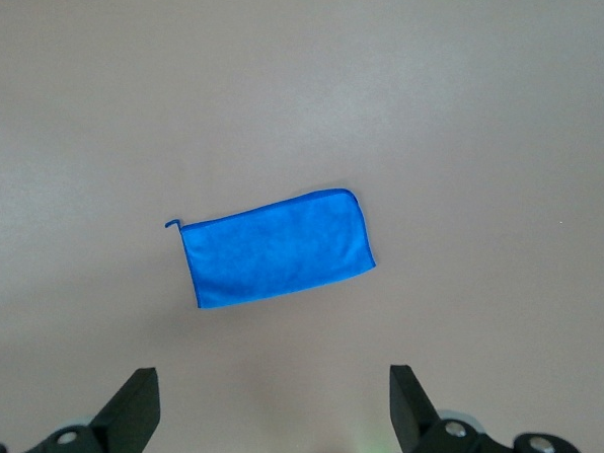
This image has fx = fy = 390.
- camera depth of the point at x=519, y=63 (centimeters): 59.4
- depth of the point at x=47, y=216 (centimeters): 63.7
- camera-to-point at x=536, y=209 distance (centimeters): 62.9
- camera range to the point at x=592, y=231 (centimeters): 63.5
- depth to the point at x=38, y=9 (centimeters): 58.8
